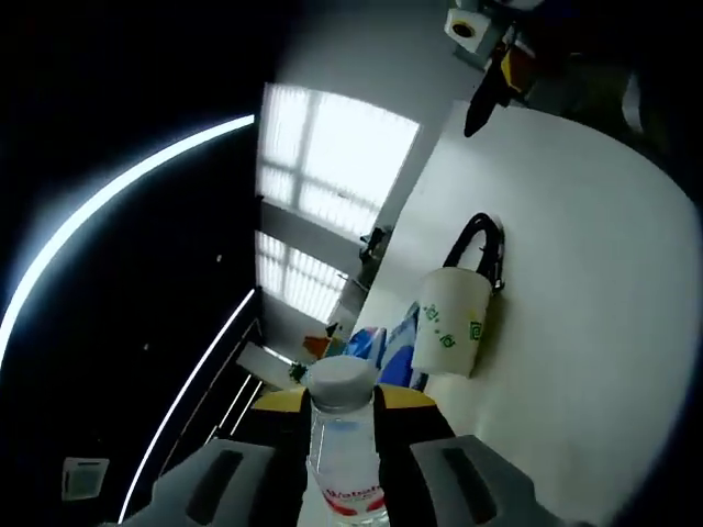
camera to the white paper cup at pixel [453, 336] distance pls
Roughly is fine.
approx. 7 inches
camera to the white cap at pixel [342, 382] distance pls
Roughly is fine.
approx. 4 inches
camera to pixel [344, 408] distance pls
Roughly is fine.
approx. 4 inches
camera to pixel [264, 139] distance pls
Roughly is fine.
approx. 99 inches
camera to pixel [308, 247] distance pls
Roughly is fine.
approx. 144 inches
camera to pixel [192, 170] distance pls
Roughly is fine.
approx. 78 inches
